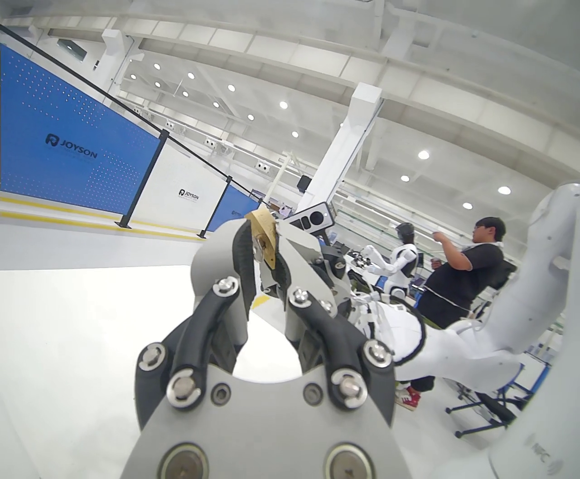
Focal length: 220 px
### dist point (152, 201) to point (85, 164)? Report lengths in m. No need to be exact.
0.81 m.

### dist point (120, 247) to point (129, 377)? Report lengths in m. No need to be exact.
1.93 m.

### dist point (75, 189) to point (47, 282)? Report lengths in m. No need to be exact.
1.96 m.

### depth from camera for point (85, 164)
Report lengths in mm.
1727 mm.

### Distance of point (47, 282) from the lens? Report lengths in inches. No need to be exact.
14 in.

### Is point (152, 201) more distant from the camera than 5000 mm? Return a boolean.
False

